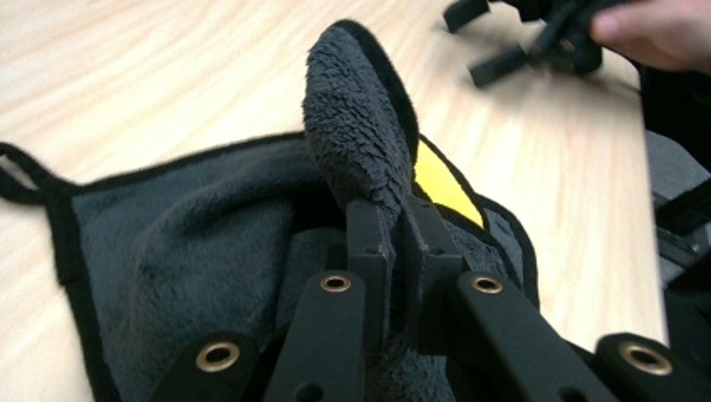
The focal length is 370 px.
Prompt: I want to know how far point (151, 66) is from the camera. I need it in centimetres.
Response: 23 centimetres

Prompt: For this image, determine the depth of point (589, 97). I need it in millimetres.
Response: 335 millimetres

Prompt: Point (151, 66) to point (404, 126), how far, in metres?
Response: 0.20 metres

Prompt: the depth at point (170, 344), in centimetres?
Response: 11 centimetres

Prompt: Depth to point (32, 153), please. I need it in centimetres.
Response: 18 centimetres

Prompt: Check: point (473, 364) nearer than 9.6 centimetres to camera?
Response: Yes

